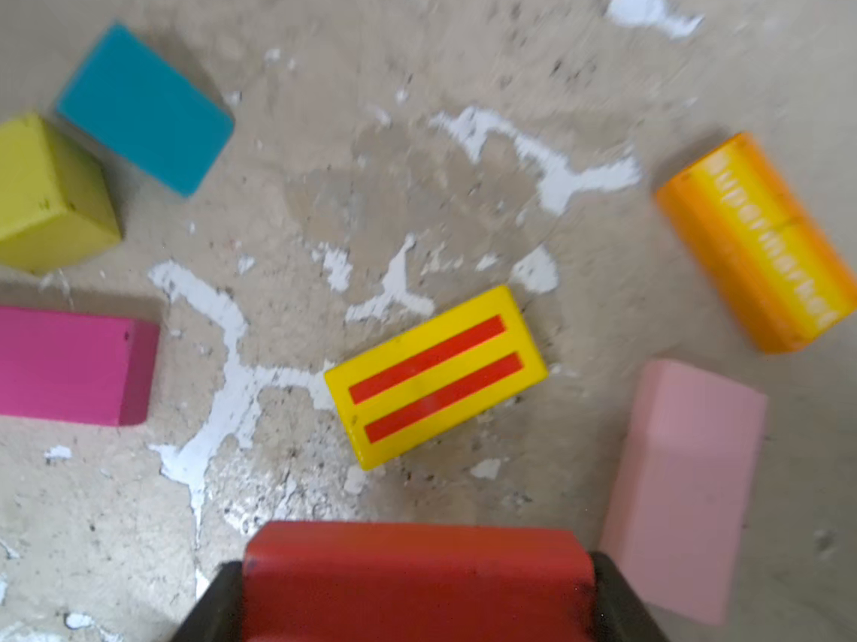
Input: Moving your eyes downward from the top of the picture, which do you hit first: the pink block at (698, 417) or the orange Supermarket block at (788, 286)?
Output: The orange Supermarket block
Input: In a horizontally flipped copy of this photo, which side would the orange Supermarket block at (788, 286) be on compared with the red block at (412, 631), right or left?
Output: Left
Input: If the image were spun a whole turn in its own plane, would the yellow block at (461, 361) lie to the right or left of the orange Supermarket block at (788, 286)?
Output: Left
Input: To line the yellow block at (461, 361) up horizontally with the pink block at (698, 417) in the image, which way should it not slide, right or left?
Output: Left
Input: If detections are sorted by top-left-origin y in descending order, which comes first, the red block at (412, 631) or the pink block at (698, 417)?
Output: The red block
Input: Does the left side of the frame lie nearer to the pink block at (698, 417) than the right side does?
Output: No
